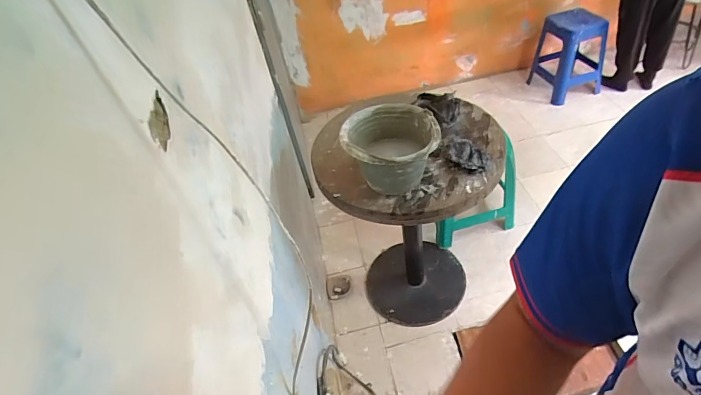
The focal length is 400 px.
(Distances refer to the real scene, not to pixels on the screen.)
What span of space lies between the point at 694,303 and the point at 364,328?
1.547 meters

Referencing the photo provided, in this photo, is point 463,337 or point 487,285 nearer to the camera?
point 463,337

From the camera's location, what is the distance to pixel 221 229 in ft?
2.092

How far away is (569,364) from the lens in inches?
15.19

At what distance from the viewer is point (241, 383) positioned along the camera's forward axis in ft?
1.908

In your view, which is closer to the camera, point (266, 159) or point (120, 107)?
point (120, 107)

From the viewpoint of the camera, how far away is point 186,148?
56.6 cm

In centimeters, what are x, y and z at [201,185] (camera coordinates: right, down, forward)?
(-20.3, -1.7, 58.8)

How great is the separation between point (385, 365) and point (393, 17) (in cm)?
212.7

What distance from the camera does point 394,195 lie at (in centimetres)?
108.0

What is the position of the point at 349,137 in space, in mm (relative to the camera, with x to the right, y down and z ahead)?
(2, -157, 1063)

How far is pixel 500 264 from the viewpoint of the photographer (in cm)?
167.1

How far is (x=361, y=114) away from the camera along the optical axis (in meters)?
1.109

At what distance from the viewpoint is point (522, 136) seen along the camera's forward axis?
2364 mm

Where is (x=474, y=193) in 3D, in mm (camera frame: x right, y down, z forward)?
(336, -11, 1049)

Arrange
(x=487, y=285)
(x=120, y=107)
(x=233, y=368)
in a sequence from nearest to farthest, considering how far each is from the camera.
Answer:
(x=120, y=107)
(x=233, y=368)
(x=487, y=285)

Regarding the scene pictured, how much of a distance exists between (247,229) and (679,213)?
0.699 metres

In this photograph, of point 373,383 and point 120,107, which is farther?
point 373,383

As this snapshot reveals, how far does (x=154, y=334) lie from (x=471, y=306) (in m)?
1.424

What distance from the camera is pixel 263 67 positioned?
61.95 inches

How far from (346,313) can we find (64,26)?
1.529 m

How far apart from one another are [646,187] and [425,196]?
864 mm

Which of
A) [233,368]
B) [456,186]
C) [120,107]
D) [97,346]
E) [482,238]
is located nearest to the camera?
[97,346]
